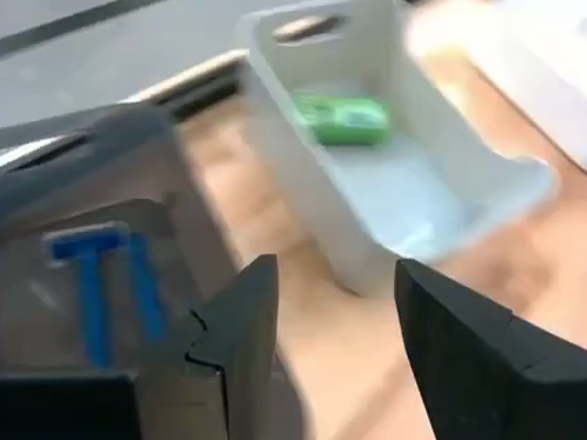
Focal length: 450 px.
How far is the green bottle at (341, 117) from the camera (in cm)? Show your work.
Physical size ≈ 3.5 cm
Opposite edges: (341, 98), (341, 144)
Apparent size = 144 − 98 = 46 px
Distance = focal length × physical size ÷ apparent size = 450 × 3.5 ÷ 46 = 34.2 cm
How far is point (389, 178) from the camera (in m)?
0.351
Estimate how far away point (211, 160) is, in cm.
33.4
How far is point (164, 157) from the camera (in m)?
0.273
